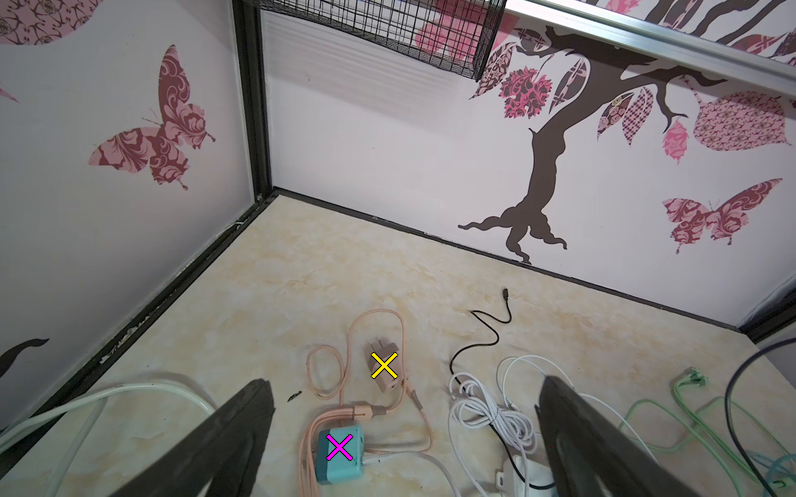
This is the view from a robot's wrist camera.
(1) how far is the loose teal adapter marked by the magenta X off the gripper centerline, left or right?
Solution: left: 6 centimetres
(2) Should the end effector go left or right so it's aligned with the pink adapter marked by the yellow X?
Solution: left
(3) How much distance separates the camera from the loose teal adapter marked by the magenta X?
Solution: approx. 29 centimetres
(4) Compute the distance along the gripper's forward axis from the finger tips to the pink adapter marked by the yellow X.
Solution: approx. 19 centimetres
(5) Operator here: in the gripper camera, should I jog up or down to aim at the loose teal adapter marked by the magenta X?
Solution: down
